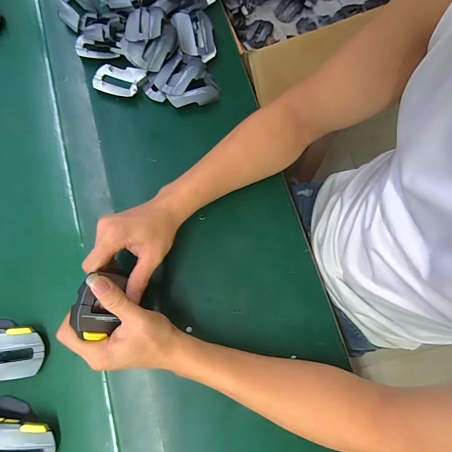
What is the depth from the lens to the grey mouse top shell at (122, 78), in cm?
43.7
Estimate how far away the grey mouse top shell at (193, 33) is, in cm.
45.3
